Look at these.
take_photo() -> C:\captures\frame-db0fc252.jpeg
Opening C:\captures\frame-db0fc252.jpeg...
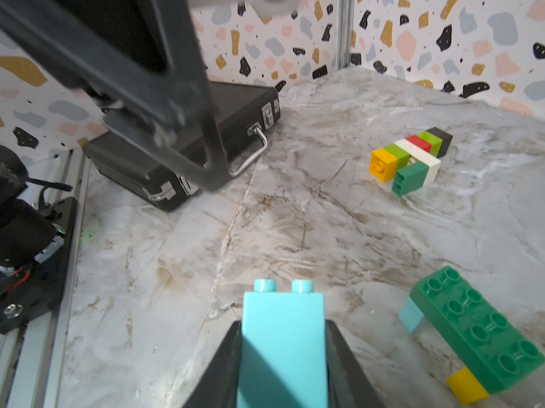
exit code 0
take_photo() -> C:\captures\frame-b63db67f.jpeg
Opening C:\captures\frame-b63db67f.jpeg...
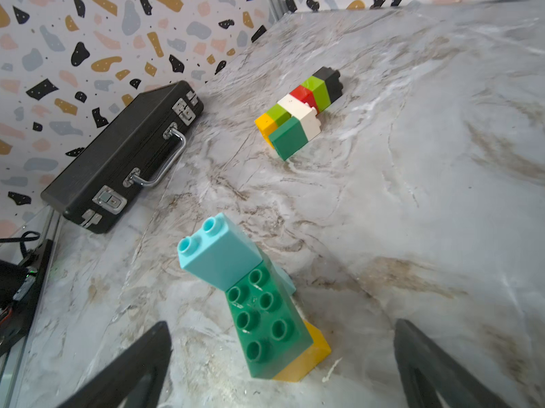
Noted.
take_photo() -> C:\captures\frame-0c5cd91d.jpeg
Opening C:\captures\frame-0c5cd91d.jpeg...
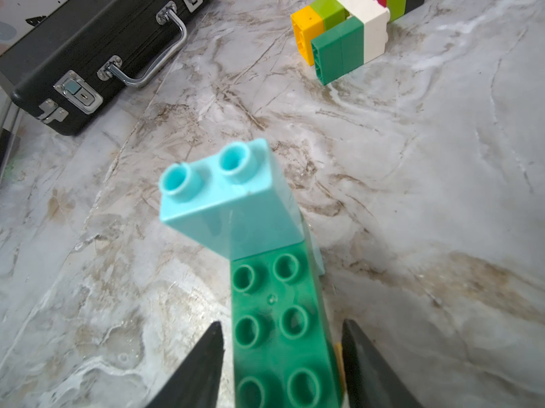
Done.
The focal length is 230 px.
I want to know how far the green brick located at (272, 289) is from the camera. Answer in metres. 0.080 metres
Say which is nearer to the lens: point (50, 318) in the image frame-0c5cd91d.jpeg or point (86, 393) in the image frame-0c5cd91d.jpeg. point (86, 393) in the image frame-0c5cd91d.jpeg
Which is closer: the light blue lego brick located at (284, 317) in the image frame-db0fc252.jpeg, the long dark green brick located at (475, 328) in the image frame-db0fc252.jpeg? the light blue lego brick
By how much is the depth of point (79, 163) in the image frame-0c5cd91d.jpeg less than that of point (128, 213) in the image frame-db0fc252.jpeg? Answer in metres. 0.077 metres
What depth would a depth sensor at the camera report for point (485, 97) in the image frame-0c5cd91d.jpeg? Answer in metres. 0.145 metres
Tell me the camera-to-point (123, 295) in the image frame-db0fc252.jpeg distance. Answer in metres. 0.261 metres
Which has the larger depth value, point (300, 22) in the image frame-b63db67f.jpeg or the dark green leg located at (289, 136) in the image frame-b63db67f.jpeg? point (300, 22) in the image frame-b63db67f.jpeg
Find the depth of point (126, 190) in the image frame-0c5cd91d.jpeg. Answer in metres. 0.229 metres
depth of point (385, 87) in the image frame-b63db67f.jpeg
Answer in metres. 0.271 metres
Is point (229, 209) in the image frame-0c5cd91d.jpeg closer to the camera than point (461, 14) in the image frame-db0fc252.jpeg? yes
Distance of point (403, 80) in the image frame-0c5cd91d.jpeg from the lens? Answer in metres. 0.174 metres
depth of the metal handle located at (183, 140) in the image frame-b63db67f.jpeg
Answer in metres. 0.427 metres
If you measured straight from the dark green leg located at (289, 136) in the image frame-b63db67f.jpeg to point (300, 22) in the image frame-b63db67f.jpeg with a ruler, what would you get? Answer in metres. 0.416 metres
